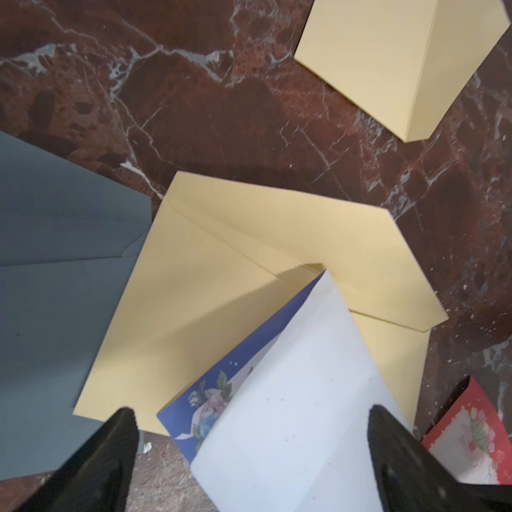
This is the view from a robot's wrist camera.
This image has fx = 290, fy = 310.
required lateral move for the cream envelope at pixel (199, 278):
left
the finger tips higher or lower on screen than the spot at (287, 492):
higher
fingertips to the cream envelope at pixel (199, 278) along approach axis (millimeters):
81
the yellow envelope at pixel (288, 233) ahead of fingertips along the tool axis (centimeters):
11
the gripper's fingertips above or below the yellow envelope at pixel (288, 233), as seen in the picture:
below
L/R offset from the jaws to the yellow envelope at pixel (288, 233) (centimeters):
right: 2
